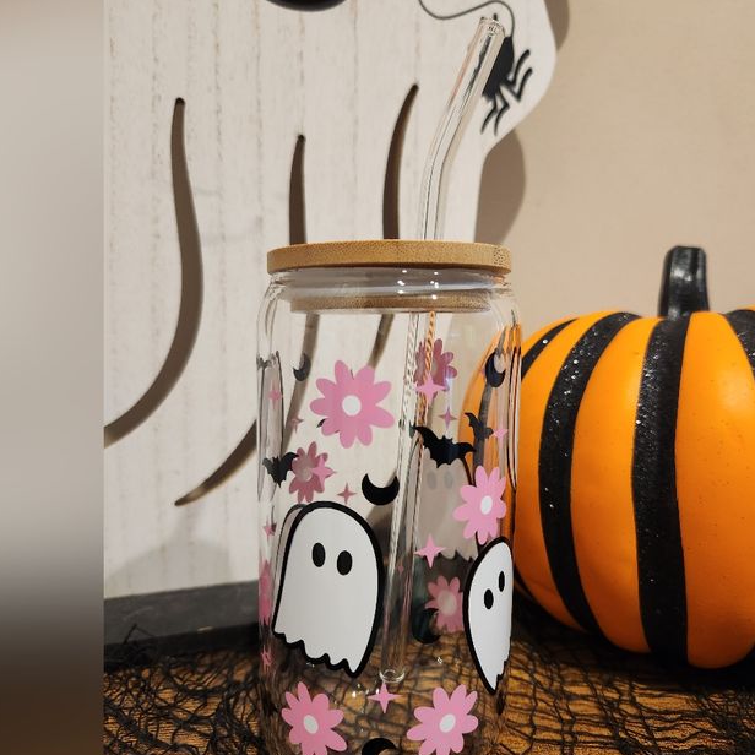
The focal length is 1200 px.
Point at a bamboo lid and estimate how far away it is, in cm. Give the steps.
Pixel: (390, 255)
Edge pixels: (267, 255), (510, 255)
Span in pixels = 510 - 267 = 243 px
Real span ≈ 6.9 cm
Depth = focal length × real span / span in pixels = 1200 × 6.9 / 243 = 34.1 cm
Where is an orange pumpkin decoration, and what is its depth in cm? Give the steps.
Pixel: (655, 476)
Edge pixels: (666, 259), (666, 656)
Span in pixels = 656 - 259 = 397 px
Real span ≈ 14.1 cm
Depth = focal length × real span / span in pixels = 1200 × 14.1 / 397 = 42.6 cm
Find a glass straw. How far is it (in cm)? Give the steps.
Pixel: (424, 331)
Edge pixels: (385, 679), (483, 22)
Span in pixels = √((483 - 385)² + (679 - 22)²) = 664 px
Real span ≈ 20.6 cm
Depth = focal length × real span / span in pixels = 1200 × 20.6 / 664 = 37.2 cm
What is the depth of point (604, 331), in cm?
46.3
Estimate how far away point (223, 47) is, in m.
0.457
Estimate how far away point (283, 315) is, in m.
0.370
